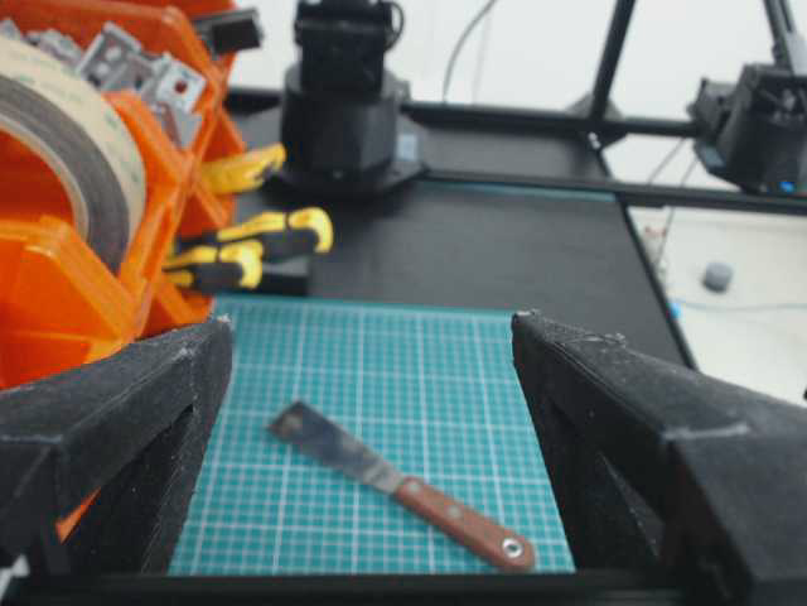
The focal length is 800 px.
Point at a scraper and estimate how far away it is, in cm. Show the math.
Position in the image: (400, 486)
Opposite edges: (280, 413), (534, 566)
Apparent size = sqrt((534 - 280)**2 + (566 - 413)**2) = 297 px
True size ~ 21.8 cm
Distance = focal length * true size / apparent size = 800 * 21.8 / 297 = 58.7 cm
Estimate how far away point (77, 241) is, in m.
0.313
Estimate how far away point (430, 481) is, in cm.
58.5
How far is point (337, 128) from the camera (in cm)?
91.7
